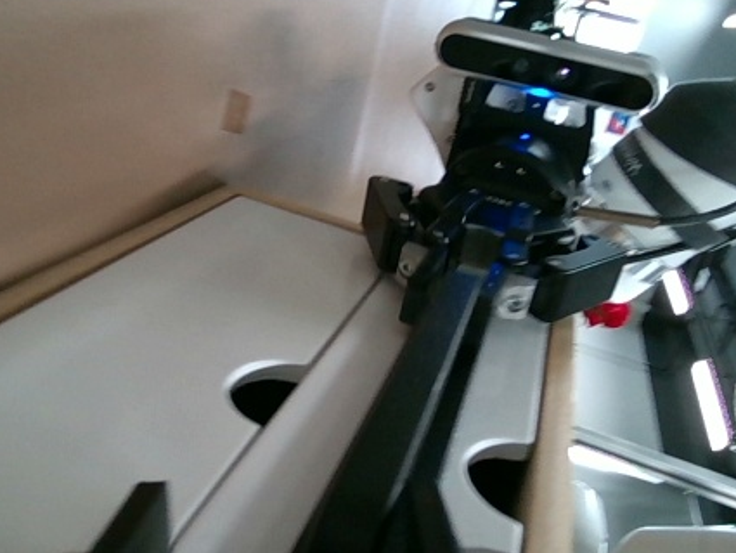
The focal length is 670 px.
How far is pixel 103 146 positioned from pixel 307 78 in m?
0.229

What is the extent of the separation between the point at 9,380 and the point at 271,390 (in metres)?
0.087

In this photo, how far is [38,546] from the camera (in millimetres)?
153

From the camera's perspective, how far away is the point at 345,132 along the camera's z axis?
23.87 inches

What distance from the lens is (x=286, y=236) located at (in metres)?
0.349

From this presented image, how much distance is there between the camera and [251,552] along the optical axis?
16.5 centimetres

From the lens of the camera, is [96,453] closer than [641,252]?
Yes

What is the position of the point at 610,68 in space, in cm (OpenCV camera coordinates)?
(10.9, -9.4, 30.6)

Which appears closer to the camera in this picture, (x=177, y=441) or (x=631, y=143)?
(x=177, y=441)

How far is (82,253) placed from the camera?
277 millimetres

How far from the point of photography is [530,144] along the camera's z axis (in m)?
0.326

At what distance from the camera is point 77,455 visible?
0.596 feet

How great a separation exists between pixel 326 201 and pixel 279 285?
0.325 m

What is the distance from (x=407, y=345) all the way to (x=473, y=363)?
6.3cm

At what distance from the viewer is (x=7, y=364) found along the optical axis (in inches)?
8.27

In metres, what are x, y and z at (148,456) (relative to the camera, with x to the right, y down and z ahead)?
(-0.062, 0.051, 0.187)

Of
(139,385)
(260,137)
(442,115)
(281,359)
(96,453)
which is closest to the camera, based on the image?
(96,453)

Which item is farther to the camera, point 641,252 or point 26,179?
point 641,252

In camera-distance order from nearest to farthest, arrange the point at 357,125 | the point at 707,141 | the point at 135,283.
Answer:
the point at 135,283 < the point at 707,141 < the point at 357,125

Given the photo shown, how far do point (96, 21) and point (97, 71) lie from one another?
0.019m

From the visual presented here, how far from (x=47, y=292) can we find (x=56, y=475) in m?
0.100

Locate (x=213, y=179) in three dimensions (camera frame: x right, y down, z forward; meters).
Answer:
(-0.088, -0.055, 0.375)

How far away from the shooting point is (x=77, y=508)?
0.165 m
